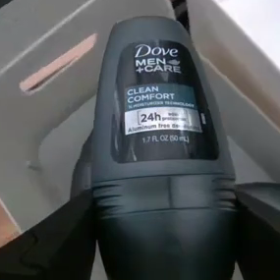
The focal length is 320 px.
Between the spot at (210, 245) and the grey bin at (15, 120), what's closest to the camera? It looks like the spot at (210, 245) is nearer.
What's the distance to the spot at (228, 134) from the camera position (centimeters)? Around 22.9 centimeters.
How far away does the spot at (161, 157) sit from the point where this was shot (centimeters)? 8.9 centimeters, roughly.
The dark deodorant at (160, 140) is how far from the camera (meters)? Its depth is about 0.091 meters.
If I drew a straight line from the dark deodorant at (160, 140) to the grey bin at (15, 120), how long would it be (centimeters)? Approximately 13.6 centimeters.
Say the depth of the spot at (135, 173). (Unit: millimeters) Around 89 millimeters.
